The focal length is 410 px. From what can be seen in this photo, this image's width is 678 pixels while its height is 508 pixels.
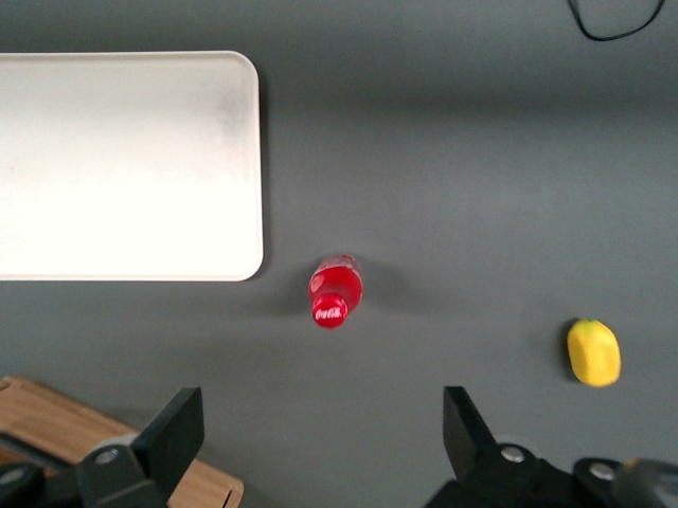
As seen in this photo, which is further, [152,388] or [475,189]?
[152,388]

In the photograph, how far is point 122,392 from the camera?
0.527 metres

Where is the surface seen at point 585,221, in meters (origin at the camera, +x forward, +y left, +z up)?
(0.489, -0.291, 0.040)

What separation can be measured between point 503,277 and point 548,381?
149mm

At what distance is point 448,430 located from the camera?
0.434ft

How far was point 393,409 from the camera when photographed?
52.4 cm

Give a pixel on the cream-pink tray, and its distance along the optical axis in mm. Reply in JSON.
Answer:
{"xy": [127, 159], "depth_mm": 489}

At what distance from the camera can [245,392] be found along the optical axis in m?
0.524

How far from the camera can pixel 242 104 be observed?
478 millimetres

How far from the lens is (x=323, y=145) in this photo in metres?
0.483

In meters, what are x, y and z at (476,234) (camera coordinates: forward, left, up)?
(0.493, -0.160, 0.024)

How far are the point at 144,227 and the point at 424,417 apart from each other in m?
0.426

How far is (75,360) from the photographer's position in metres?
0.523

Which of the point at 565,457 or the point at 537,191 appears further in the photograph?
the point at 565,457

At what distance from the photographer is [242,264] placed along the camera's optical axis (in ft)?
1.643

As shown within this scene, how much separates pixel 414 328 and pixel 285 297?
16.5 cm

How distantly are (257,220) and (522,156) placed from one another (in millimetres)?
325
